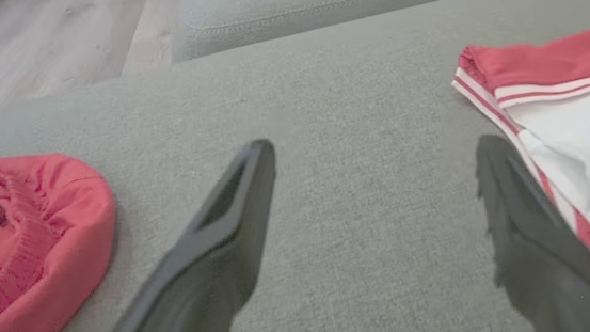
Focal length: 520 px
A string stretched from the spot at <485, 323> to the big grey cushion at <351, 65> would measure 23.9 centimeters.
The distance between the lens and the big grey cushion at <351, 65> is 40.4 centimeters.
The camera is separated from the spot at <485, 323> by 21.8 centimeters.
Measured from the camera, the farther of the spot at <521, 125> and the spot at <303, 11> is the spot at <303, 11>.
Seen from the camera, the spot at <302, 288> lies at a depth of 25.2 centimeters.
